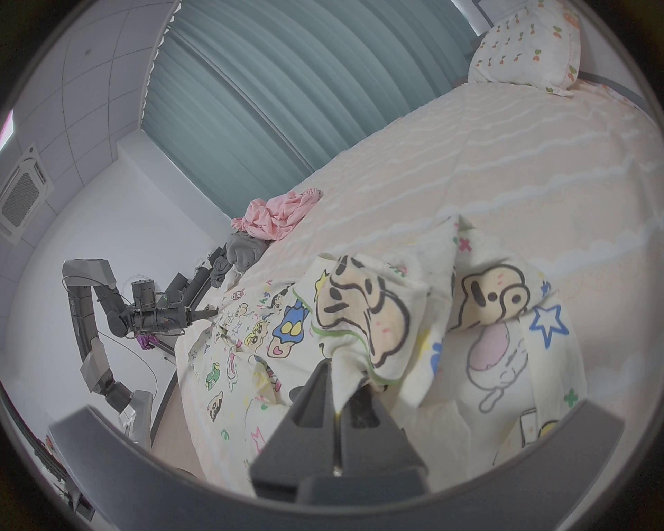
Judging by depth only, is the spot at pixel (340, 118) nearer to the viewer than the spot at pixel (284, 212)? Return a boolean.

false

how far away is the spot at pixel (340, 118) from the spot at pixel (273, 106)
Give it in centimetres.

59.1 cm

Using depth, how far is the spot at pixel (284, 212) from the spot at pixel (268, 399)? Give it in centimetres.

49.0 cm

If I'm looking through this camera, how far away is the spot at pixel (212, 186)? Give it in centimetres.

201.4 cm

